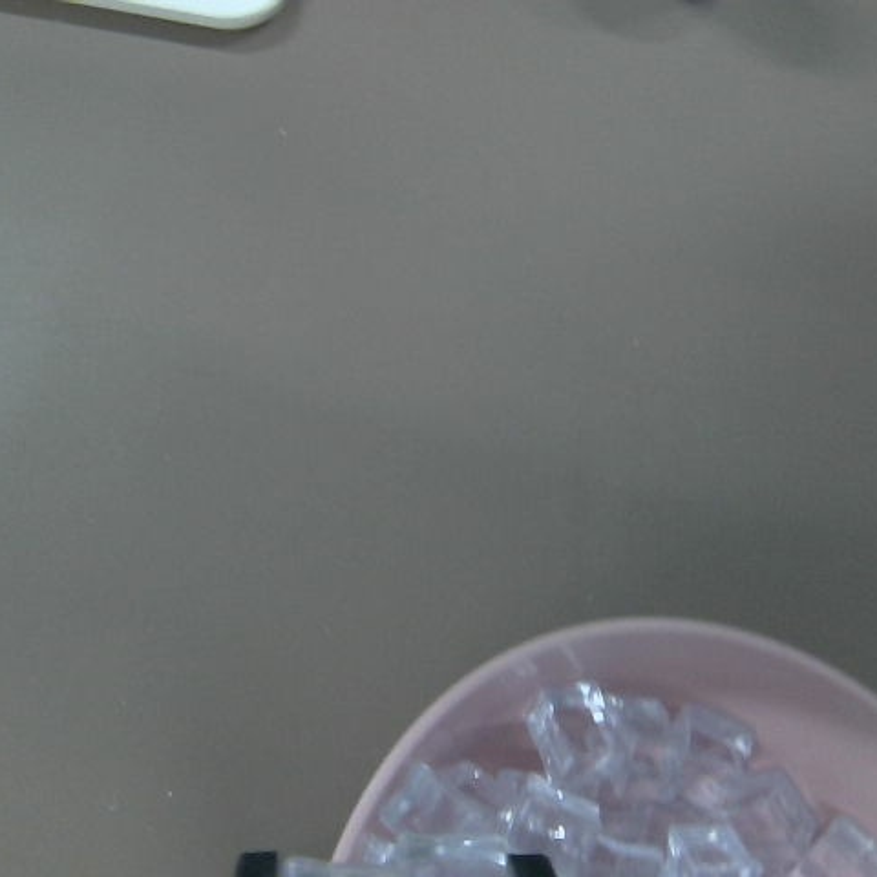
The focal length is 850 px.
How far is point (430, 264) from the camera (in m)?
0.407
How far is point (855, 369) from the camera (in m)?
0.400
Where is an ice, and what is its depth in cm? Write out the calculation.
Pixel: (704, 850)
Opposite edges: (669, 851), (748, 851)
Apparent size = 748 − 669 = 79 px
Physical size ≈ 2.5 cm
Distance from the camera = focal length × physical size / apparent size = 850 × 2.5 / 79 = 26.9 cm
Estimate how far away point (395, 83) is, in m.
0.457
